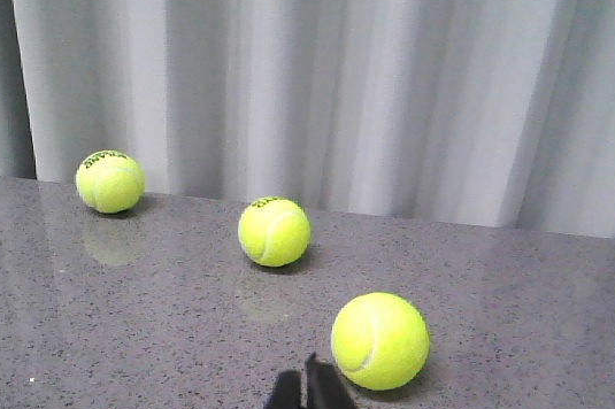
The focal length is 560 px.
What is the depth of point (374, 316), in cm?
37.5
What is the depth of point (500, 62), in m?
0.607
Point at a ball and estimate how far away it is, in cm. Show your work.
Position in the image: (378, 331)
Endpoints: (331, 341), (429, 341)
Apparent size = 429 - 331 = 98 px
Physical size: about 6.6 cm
Depth = focal length * physical size / apparent size = 560 * 6.6 / 98 = 37.7 cm
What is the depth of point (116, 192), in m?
0.588
